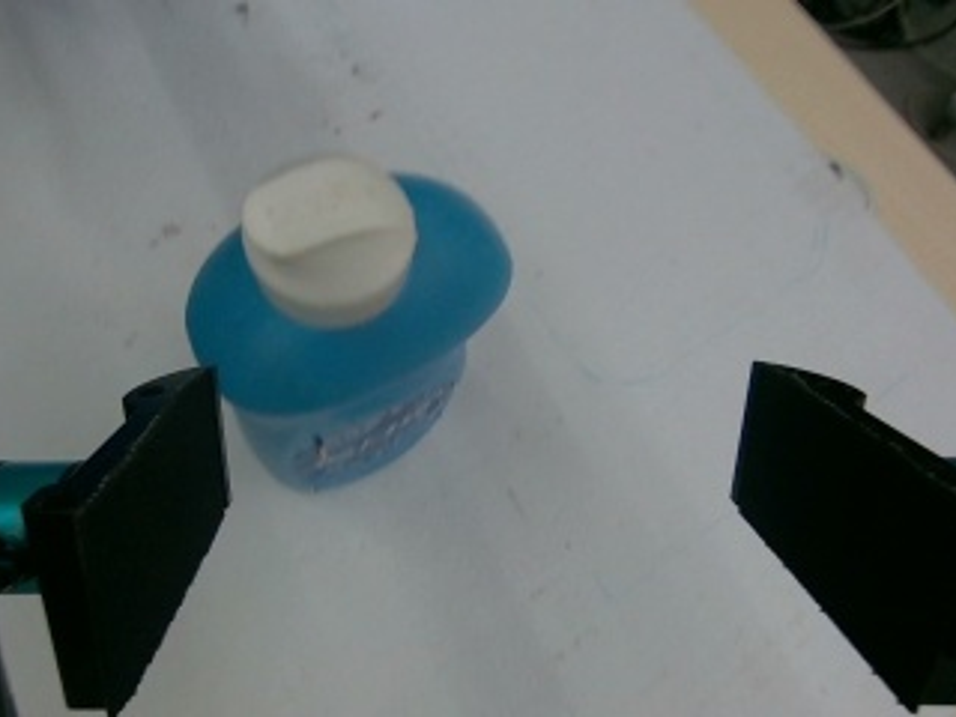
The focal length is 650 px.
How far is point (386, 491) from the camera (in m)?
0.300
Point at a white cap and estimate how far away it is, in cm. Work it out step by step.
Location: (327, 216)
Opposite edges: (257, 279), (406, 205)
Size in pixels = √((406 − 257)² + (279 − 205)²) = 166 px
True size ≈ 3.1 cm
Depth = focal length × true size ÷ size in pixels = 650 × 3.1 ÷ 166 = 12.1 cm
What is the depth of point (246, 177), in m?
0.339
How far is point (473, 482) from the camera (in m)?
0.305
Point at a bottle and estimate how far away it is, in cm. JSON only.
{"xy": [354, 282], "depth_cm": 11.7}
